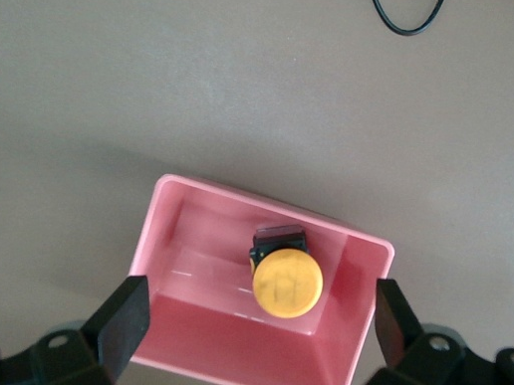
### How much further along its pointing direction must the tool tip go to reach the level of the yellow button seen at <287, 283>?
1.8 in

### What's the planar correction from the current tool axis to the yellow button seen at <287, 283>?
right 0.4 in, down 0.8 in

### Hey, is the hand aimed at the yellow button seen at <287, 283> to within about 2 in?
yes

